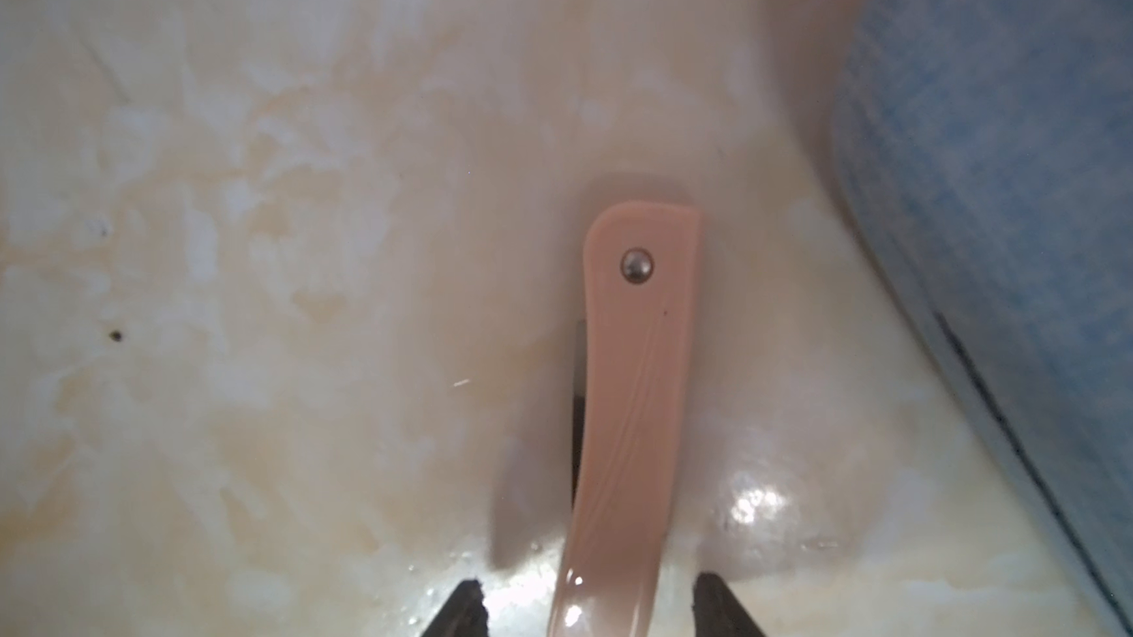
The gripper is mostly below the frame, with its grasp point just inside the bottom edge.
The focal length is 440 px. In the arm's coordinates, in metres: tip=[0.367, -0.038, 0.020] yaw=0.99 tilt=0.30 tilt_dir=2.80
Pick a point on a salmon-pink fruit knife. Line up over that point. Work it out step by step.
Salmon-pink fruit knife: pixel (642, 244)
Spot straight below the gripper: (584, 610)
Offset right in the image ≈ 0.011 m
Offset up in the image ≈ 0.073 m
Image right, in the arm's axes = (cos(yaw), sin(yaw)) = (cos(0.99), sin(0.99)) = (0.549, 0.836)
Image up, in the arm's axes = (-sin(yaw), cos(yaw)) = (-0.836, 0.549)
Move = offset right × image right + offset up × image up = 0.011 × (0.549, 0.836) + 0.073 × (-0.836, 0.549) = (-0.055, 0.049) m
Target = tip + move = (0.367, -0.038) + (-0.055, 0.049) = (0.312, 0.011) m
Length of the move = √((-0.055)² + 0.049²) = 0.074 m
Lined up before the move (within 0.02 m)? 0.074 ≥ 0.02, so no
